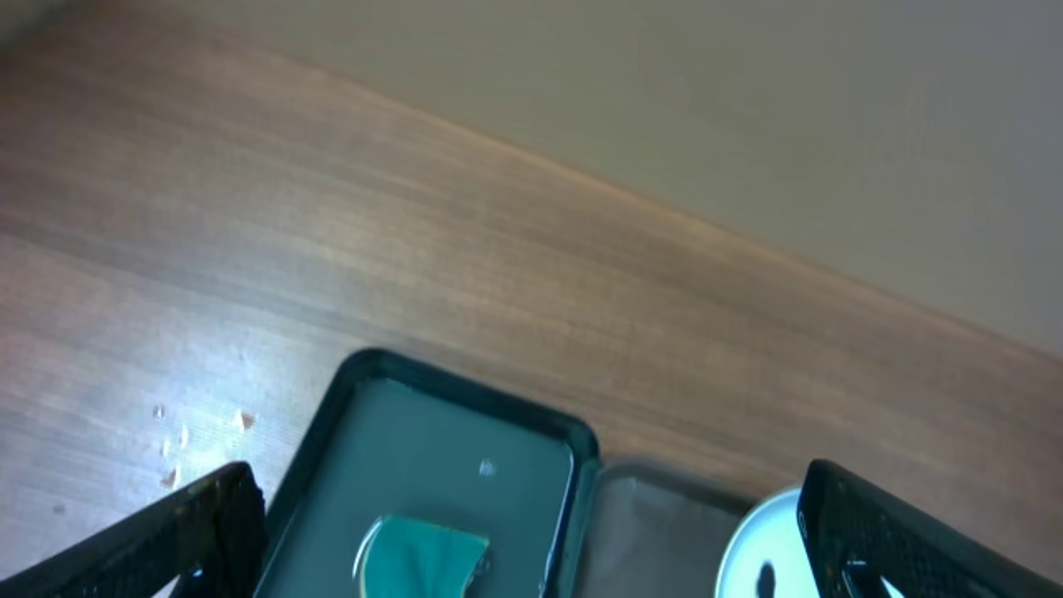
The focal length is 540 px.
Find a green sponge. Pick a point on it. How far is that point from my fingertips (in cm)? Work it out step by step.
Where the fingertips would meet: pixel (527, 490), depth ~ 9.5 cm
Green sponge: pixel (419, 558), depth ~ 32.6 cm
Ahead = object depth - fingertip depth = 32.6 - 9.5 = 23.1 cm
Right of the fingertips ~ -6.8 cm
Down from the fingertips ~ 12.4 cm
Straight-line distance = sqrt(ahead**2 + right**2 + down**2) = sqrt(23.1**2 + (-6.8)**2 + 12.4**2) = 27.1 cm
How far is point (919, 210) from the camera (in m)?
0.481
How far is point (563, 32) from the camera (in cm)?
44.6
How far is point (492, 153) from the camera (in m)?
0.538
